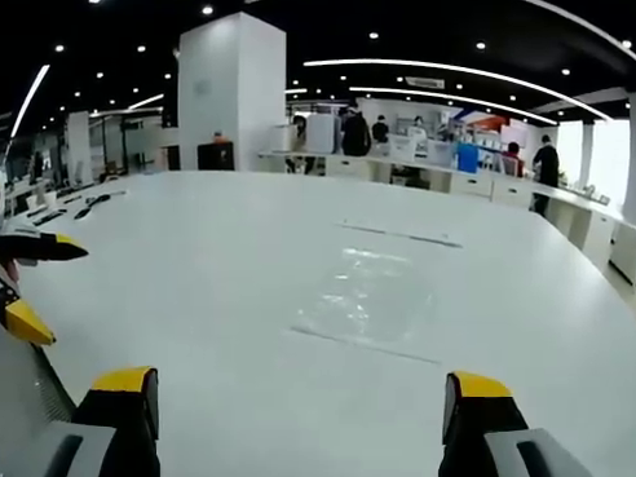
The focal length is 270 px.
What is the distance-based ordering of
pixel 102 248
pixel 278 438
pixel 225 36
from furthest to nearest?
pixel 225 36 → pixel 102 248 → pixel 278 438

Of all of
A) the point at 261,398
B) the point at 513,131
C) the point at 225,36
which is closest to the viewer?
the point at 261,398

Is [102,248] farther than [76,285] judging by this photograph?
Yes

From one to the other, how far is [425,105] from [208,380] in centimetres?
666.9

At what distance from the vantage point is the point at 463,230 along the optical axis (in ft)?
2.051

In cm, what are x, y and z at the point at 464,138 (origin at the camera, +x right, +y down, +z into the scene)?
(331.3, -222.3, 518.9)

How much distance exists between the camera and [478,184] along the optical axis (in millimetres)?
2093

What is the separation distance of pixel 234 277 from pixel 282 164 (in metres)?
3.139

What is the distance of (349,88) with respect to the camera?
220.61 inches

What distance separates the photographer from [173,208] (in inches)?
28.76

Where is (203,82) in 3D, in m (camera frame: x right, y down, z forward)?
(-1.263, -1.790, 2.523)

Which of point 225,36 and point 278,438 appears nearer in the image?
point 278,438

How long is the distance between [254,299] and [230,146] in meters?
2.644

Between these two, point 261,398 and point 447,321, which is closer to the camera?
point 261,398

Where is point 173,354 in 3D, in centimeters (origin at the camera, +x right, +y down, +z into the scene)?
(-14.4, 11.8, 22.9)

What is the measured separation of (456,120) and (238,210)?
634.1cm

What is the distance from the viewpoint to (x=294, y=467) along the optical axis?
0.456 ft

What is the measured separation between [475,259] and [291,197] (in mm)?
589

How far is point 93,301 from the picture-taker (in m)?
0.283

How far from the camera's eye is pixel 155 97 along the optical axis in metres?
4.483

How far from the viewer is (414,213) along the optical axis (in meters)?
0.733

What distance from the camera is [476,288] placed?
369 millimetres

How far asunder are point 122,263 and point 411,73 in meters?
6.480
